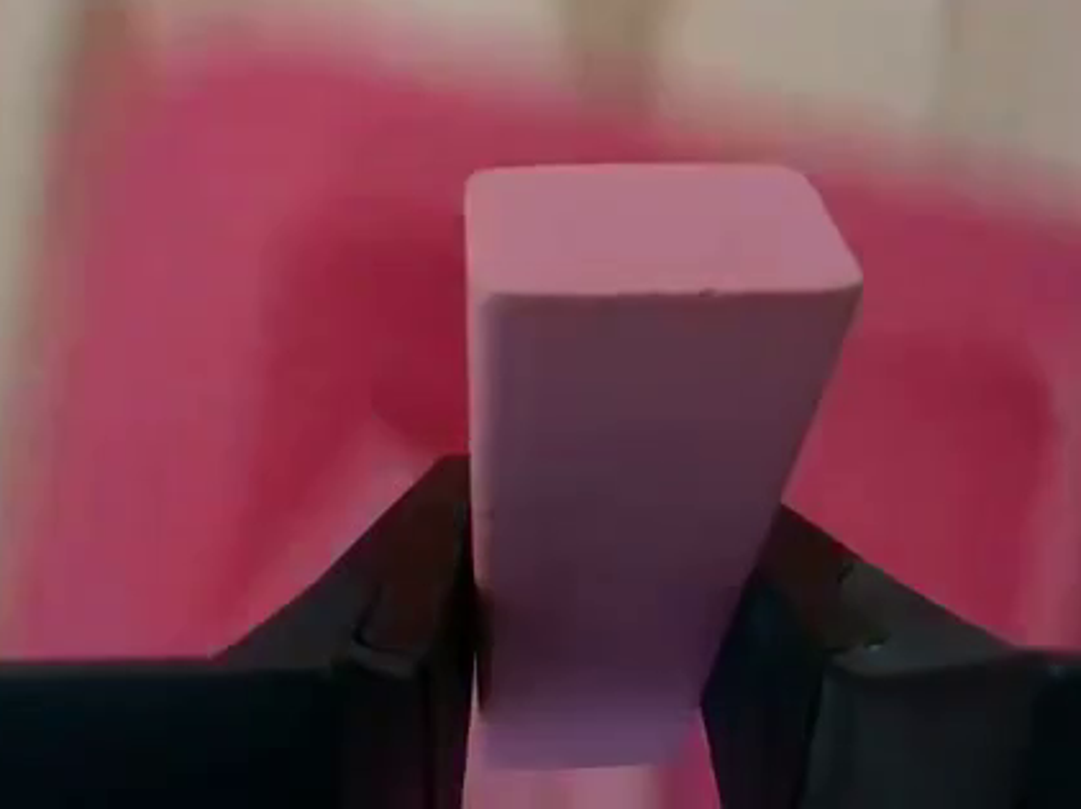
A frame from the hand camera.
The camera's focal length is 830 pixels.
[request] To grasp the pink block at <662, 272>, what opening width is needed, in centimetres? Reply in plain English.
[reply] Side to side, the width of the pink block at <662, 272> is about 2.4 centimeters.
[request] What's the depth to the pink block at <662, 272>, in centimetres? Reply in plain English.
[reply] In camera coordinates, the pink block at <662, 272> has a depth of 5.4 centimeters.
